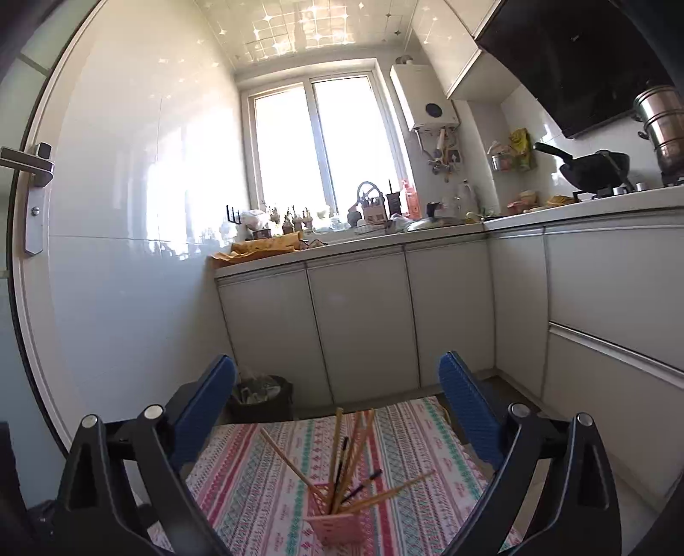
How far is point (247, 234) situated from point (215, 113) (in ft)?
2.598

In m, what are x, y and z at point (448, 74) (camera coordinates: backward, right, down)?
(-1.061, 0.635, -1.205)

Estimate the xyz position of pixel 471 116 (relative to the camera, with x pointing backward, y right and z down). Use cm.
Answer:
(-119.7, 80.1, -99.9)

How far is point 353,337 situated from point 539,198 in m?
1.306

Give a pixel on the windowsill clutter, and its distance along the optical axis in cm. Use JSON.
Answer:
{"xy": [299, 218], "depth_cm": 162.2}

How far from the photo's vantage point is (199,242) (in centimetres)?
95.2

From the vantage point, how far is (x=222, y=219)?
121.0cm

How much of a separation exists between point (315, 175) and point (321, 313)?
105.9 centimetres

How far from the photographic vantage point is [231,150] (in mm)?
1402

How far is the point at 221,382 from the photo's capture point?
9.1 centimetres

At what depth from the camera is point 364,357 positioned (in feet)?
3.534

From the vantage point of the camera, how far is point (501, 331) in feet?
3.310

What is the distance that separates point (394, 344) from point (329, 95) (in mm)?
1803

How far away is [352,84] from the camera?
162.3 centimetres

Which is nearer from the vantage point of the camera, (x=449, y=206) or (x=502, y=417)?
(x=502, y=417)

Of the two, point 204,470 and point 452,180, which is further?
point 452,180

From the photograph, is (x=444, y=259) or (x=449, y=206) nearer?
(x=444, y=259)

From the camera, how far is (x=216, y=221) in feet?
3.713
